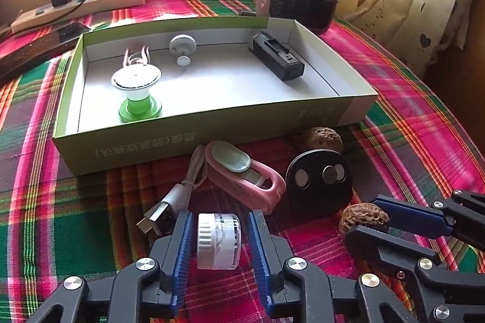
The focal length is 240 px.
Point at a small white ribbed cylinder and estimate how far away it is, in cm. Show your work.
Pixel: (218, 241)
Opposite edges: (197, 241), (241, 241)
Apparent size = 241 - 197 = 44 px
True size ≈ 1.9 cm
Distance from the camera = focal length * true size / apparent size = 240 * 1.9 / 44 = 10.4 cm
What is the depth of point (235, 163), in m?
0.13
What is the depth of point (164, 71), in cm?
21.0
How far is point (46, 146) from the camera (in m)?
0.15
